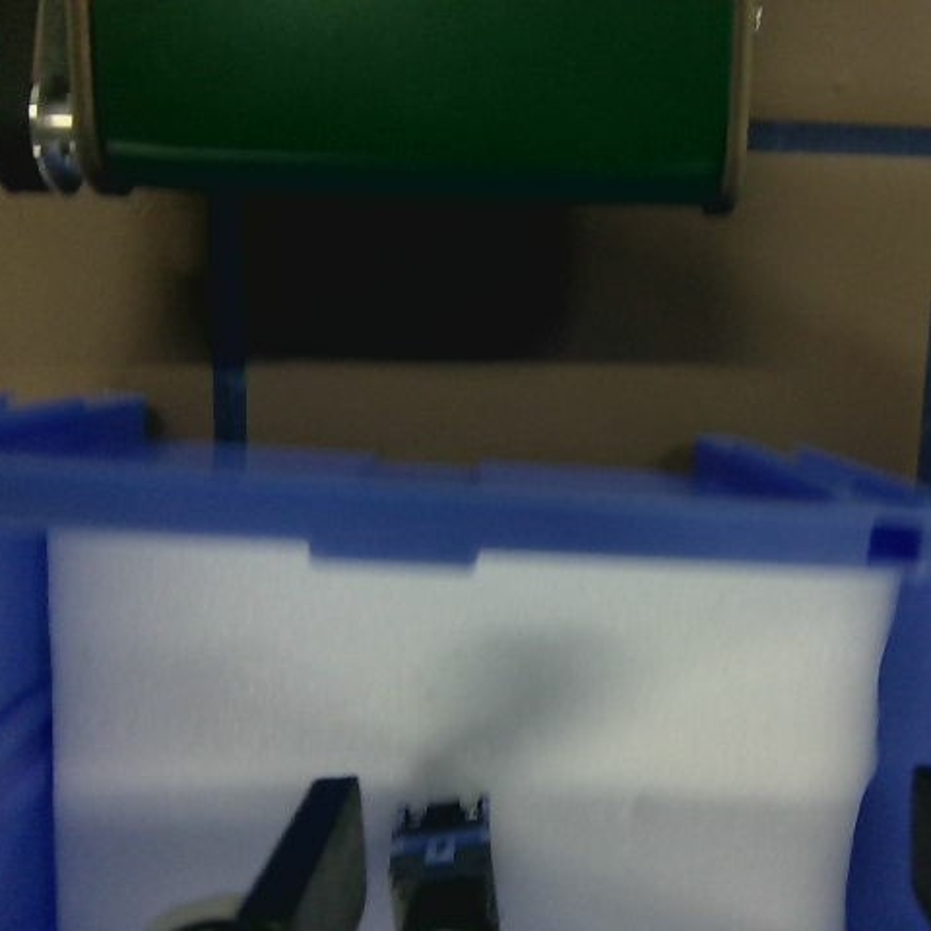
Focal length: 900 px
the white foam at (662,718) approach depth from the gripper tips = 0.125 metres
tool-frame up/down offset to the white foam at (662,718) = down by 0.037 metres
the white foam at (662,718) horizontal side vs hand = right
